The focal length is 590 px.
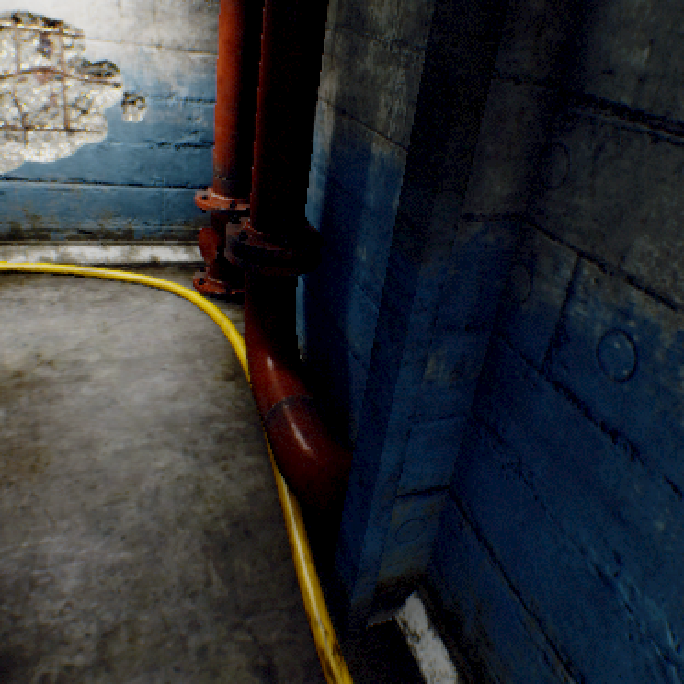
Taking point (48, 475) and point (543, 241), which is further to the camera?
point (48, 475)

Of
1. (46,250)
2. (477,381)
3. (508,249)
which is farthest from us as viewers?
(46,250)

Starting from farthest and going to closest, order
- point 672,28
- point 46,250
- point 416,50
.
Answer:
point 46,250, point 416,50, point 672,28

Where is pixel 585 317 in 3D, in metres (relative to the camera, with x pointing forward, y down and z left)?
(1.36, -0.06, -0.58)

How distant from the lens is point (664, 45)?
1.09 meters

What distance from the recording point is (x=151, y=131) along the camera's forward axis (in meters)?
4.21

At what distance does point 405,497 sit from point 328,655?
24.3 inches

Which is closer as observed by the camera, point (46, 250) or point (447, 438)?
point (447, 438)

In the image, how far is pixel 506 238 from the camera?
155 centimetres

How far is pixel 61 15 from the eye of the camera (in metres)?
3.67

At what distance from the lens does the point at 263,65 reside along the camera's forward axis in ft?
8.21

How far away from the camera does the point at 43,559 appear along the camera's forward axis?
2.36 metres

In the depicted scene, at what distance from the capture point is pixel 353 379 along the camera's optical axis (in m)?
2.75

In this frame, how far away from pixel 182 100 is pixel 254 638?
353cm

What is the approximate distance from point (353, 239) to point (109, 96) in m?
2.48

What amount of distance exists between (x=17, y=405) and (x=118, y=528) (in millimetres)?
1016

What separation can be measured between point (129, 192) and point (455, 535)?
3.56m

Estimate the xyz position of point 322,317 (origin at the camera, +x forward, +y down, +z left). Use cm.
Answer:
(309, -14, 9)

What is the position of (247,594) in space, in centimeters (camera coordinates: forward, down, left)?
(233, 94, 35)

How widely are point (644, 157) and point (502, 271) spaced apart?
20.3 inches

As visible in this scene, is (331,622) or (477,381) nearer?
(477,381)

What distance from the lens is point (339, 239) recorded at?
280cm

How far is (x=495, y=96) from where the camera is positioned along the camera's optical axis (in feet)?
4.34
